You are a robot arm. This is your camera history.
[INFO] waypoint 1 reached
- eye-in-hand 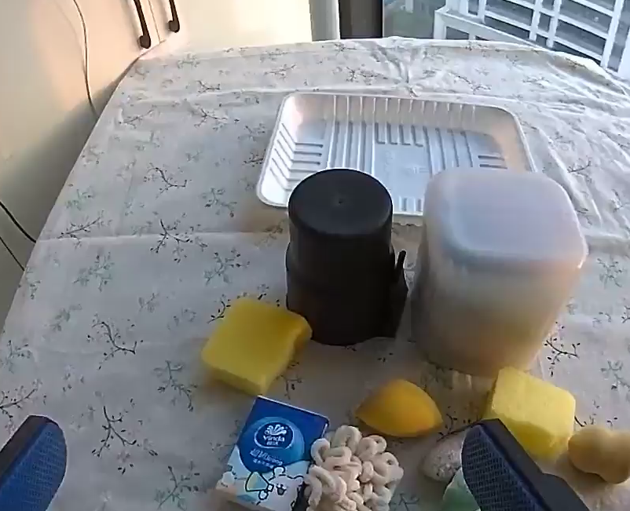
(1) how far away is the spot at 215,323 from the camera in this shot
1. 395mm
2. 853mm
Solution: 1
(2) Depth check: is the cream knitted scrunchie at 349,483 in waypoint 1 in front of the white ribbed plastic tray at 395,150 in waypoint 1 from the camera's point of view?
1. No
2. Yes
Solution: 2
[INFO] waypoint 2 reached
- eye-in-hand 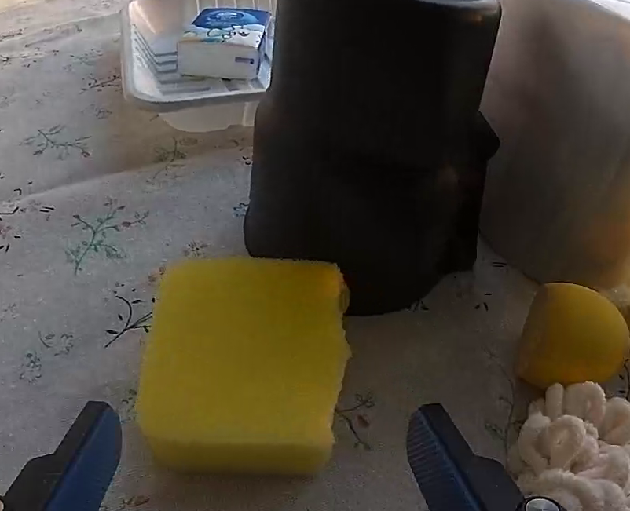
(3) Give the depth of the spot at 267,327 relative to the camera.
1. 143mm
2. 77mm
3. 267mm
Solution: 1
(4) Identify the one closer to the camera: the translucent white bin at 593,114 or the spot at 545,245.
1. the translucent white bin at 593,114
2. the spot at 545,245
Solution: 1
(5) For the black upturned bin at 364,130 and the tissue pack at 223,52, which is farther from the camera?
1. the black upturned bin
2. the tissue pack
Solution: 2
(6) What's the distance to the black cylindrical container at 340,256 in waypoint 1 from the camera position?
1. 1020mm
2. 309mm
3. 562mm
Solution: 2
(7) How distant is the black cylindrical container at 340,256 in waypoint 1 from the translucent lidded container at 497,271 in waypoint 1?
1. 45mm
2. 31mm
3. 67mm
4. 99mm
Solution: 4
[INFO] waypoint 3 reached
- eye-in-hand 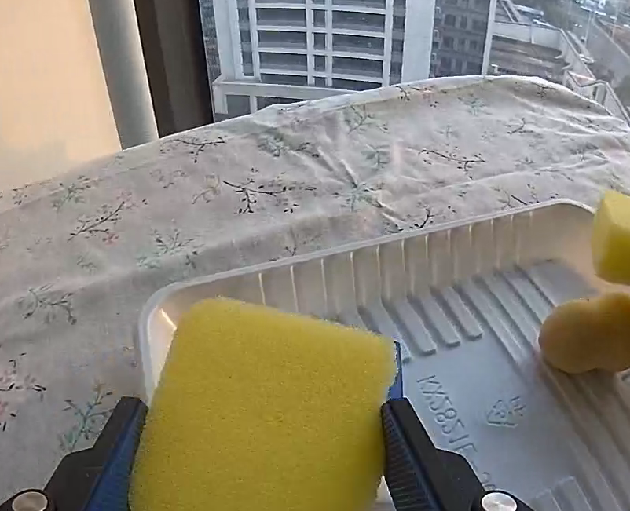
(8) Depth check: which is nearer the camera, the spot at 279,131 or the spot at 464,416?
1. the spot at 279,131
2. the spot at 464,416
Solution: 2
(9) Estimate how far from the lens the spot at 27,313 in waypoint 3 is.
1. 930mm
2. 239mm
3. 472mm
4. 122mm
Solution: 2
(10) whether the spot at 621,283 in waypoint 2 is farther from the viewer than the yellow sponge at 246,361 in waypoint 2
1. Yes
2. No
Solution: 1
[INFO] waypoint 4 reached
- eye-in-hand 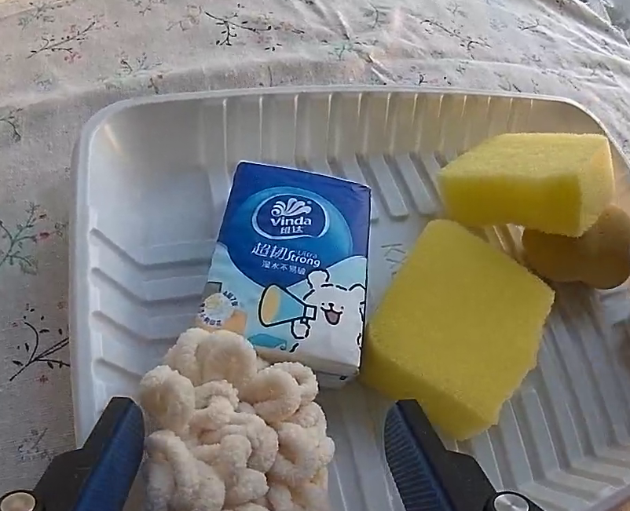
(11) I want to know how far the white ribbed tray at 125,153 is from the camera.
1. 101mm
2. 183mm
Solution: 2
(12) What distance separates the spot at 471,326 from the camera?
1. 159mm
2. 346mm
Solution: 1
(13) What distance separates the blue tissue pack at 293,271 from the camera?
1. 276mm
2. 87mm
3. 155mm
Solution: 3
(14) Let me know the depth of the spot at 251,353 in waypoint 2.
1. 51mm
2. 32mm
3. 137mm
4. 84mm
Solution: 3
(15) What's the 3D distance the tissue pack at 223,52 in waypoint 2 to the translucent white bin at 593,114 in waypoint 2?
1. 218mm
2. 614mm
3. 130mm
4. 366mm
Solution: 1
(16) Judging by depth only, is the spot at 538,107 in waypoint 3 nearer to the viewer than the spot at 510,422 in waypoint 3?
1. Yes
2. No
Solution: 2
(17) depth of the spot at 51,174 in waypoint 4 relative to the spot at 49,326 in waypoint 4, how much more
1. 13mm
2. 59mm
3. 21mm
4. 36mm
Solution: 4
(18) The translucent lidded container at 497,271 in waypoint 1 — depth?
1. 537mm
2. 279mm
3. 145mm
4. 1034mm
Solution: 2
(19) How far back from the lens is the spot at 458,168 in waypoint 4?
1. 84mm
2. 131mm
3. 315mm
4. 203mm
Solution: 4
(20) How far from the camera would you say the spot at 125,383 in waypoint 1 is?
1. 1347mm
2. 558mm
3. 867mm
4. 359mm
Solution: 4
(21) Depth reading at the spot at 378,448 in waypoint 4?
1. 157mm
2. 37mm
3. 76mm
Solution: 1
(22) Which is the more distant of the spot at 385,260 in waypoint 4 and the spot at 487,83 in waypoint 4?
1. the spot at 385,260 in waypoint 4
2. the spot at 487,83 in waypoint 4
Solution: 2
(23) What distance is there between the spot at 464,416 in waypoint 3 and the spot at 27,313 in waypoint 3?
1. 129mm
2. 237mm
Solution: 2
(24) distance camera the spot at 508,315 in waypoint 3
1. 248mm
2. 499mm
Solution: 1
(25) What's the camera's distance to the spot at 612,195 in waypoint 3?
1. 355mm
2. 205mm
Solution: 2
